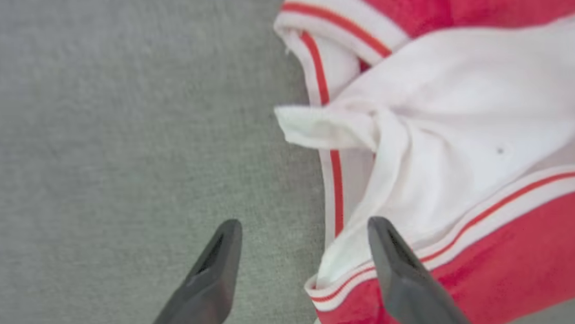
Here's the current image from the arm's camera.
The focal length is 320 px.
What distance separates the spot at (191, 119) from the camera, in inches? Roughly 5.6 in.
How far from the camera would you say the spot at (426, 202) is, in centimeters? Depth: 13.5 cm.
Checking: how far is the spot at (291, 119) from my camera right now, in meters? Around 0.130 m.
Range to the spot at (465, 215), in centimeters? Around 14.0 cm.
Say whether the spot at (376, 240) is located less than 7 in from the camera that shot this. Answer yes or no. Yes
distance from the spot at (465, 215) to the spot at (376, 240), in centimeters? Roughly 7.2 cm.
